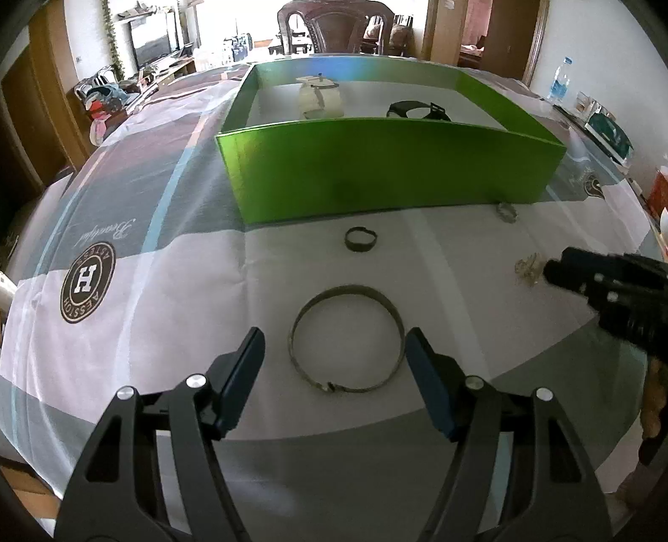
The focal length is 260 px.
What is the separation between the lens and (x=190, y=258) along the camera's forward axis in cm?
15.7

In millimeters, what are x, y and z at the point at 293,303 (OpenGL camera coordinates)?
(-22, -18, -144)

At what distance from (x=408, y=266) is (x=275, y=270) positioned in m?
0.08

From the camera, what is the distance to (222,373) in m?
0.08

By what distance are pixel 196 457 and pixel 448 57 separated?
2598 mm

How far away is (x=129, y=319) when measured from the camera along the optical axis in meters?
0.13

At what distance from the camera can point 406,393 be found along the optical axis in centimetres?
11.7

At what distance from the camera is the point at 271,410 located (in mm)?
112

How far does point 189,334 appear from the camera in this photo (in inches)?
5.12

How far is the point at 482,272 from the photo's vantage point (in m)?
0.16

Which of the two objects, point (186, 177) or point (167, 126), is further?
point (167, 126)

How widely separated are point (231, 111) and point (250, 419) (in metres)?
0.18

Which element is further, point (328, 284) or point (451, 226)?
point (451, 226)

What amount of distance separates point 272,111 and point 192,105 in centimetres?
19.4

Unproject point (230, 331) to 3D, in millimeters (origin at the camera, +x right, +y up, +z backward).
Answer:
(-57, -34, -133)

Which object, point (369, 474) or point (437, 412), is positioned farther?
point (369, 474)

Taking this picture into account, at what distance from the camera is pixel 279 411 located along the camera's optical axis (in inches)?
4.40
